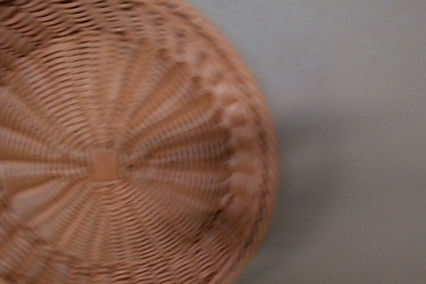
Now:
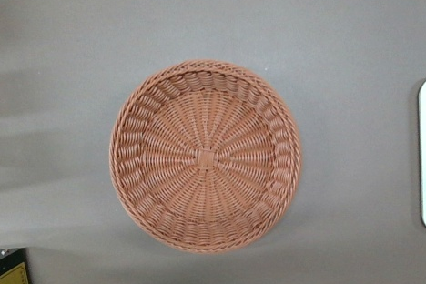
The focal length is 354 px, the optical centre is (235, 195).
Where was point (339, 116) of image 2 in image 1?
[349, 65]
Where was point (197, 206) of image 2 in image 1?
[109, 242]
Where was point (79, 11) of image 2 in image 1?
out of view
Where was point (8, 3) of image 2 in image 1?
out of view
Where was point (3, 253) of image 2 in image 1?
out of view
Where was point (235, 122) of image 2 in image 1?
[150, 92]
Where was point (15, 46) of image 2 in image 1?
out of view
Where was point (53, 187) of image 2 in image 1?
out of view
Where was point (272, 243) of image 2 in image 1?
out of view
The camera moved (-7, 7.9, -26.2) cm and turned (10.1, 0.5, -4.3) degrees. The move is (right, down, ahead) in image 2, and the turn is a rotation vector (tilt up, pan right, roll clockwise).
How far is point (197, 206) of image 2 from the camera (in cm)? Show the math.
Match in image 1: (109, 242)
Lens distortion: small
Corrected for the turn = (109, 242) rotated by (-10.1, -0.5, 4.3) degrees = (95, 298)
Shift in x = 95 − 197 = -102 px
Pixels from centre = 95 − 235 = -140 px
Depth = (focal length × move right − pixels from centre × move ahead) / shift = (354 × (-7) − (-140) × (-26.2)) / (-102) = (-2478 − 3668) / (-102) = -6146 / (-102) = 60.3 cm
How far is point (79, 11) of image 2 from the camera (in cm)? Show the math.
Match in image 1: out of view, so can't triangulate
Depth ≈ 55.2 cm
